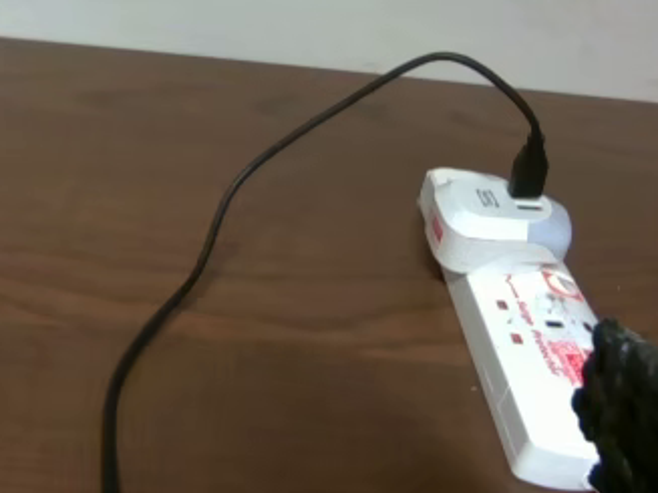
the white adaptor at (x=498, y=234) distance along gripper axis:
213 millimeters
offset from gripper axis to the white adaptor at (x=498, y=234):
129 millimeters right, 101 millimeters down
